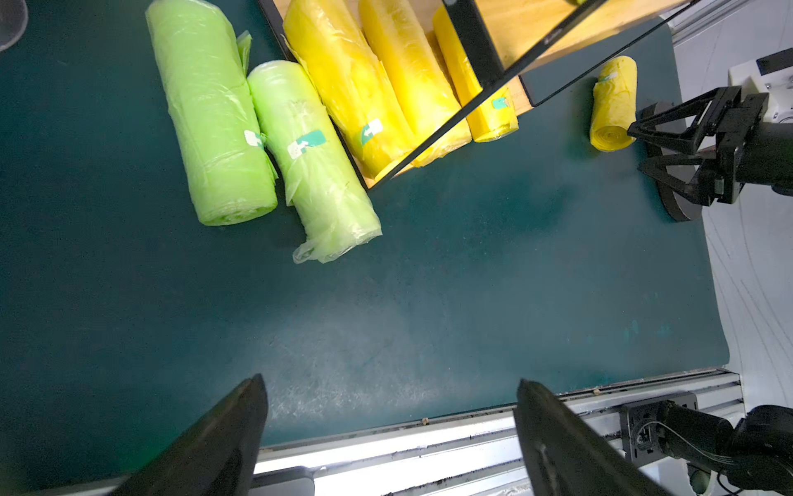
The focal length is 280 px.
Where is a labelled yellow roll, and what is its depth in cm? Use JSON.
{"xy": [340, 63], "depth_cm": 20.6}
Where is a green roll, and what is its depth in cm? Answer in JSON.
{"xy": [199, 56], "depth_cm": 17.7}
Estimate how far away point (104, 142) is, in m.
0.191
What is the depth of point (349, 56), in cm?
20.6
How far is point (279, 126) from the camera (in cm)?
20.1
